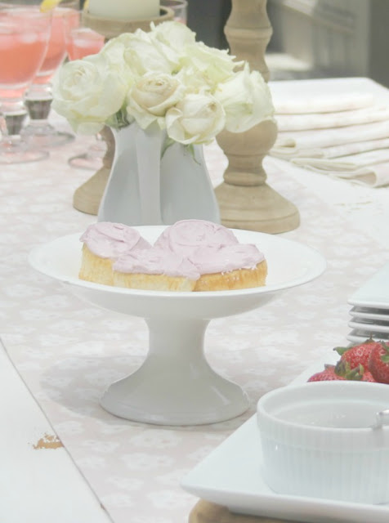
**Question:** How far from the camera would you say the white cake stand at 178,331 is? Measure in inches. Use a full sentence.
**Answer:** The distance between the lens and the white cake stand at 178,331 is 59.1 inches.

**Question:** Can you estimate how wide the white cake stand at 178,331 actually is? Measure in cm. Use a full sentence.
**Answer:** The white cake stand at 178,331 measures 20.3 centimetres across.

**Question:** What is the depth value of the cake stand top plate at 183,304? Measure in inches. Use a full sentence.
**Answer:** From the viewpoint of this photo, the cake stand top plate at 183,304 is 56.8 inches away.

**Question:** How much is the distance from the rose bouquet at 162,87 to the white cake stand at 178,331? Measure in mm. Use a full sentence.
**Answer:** Measured point to point, the rose bouquet at 162,87 and the white cake stand at 178,331 are 316 millimetres apart.

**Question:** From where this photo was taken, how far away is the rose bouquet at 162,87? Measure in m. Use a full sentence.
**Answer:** The distance from the camera to the rose bouquet at 162,87 is 1.729 metres.

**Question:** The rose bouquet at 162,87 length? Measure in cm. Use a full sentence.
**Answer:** The estimate for the length of the rose bouquet at 162,87 is 20.3 centimetres.

